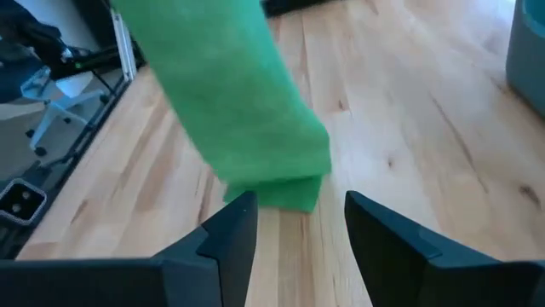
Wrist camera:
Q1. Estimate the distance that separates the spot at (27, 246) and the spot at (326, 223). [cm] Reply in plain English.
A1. The actual distance between the spot at (27, 246) and the spot at (326, 223) is close to 35 cm.

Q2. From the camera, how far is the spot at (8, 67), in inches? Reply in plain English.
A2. The estimated depth of the spot at (8, 67) from the camera is 75 in.

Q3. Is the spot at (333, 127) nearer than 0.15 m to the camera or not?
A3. no

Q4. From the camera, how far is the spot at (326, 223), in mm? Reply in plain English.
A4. The spot at (326, 223) lies at roughly 240 mm from the camera.

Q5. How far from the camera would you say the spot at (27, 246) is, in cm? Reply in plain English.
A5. From where the picture was taken, the spot at (27, 246) is about 32 cm away.

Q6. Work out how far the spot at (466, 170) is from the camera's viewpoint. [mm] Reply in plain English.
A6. The estimated depth of the spot at (466, 170) from the camera is 237 mm.

